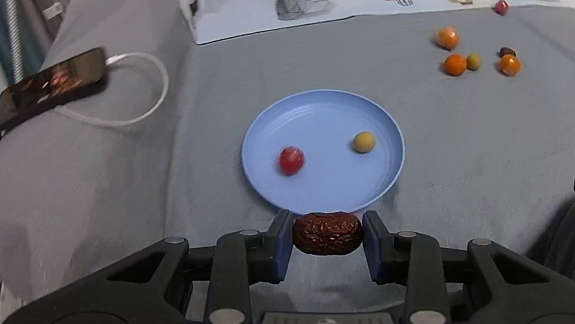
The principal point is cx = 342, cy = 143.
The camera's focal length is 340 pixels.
**Could you estimate the x, y, z coordinates of the wrinkled dark red date relative to the camera? I'd like them in centimeters, and the axes are x right, y down, z forward.**
(0.0, 3.9, 13.0)

**xyz of the phone relative to the camera, in centimeters, axes x right, y down, z forward.**
(-30.5, -5.3, 28.6)

